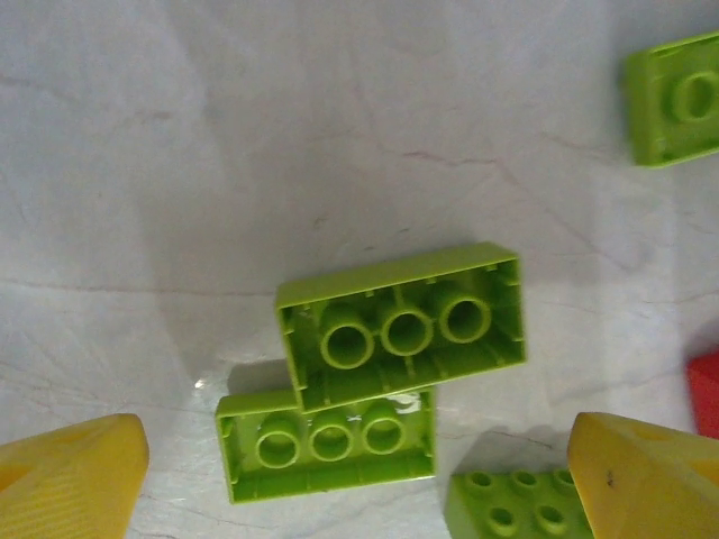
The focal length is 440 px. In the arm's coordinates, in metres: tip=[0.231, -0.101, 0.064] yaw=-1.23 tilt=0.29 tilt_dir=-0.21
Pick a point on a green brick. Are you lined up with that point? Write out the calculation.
Green brick: at (520, 504)
Where the gripper would land: (339, 379)
Error right in the picture ≈ 0.060 m
Error up in the picture ≈ -0.050 m
Picture right, in the arm's axes = (cos(yaw), sin(yaw)) = (cos(-1.23), sin(-1.23)) = (0.334, -0.942)
Picture up, in the arm's axes = (-sin(yaw), cos(yaw)) = (0.942, 0.334)
Move = error right · picture right + error up · picture up = 0.060 · (0.334, -0.942) + (-0.050) · (0.942, 0.334) = (-0.027, -0.073) m
New position = tip + move = (0.231, -0.101) + (-0.027, -0.073) = (0.204, -0.174) m
Length of the move = √((-0.027)² + (-0.073)²) = 0.078 m
Lined up (within 0.02 m)? 0.078 ≥ 0.02, so no
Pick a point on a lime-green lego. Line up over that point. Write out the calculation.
Lime-green lego: at (385, 328)
Where the gripper would land: (339, 379)
Error right in the picture ≈ 0.013 m
Error up in the picture ≈ 0.015 m
Picture right, in the arm's axes = (cos(yaw), sin(yaw)) = (cos(-1.23), sin(-1.23)) = (0.334, -0.942)
Picture up, in the arm's axes = (-sin(yaw), cos(yaw)) = (0.942, 0.334)
Move = error right · picture right + error up · picture up = 0.013 · (0.334, -0.942) + 0.015 · (0.942, 0.334) = (0.018, -0.007) m
New position = tip + move = (0.231, -0.101) + (0.018, -0.007) = (0.249, -0.108) m
Length of the move = √(0.018² + (-0.007)²) = 0.019 m
Lined up before the move (within 0.02 m)? 0.019 < 0.02, so yes
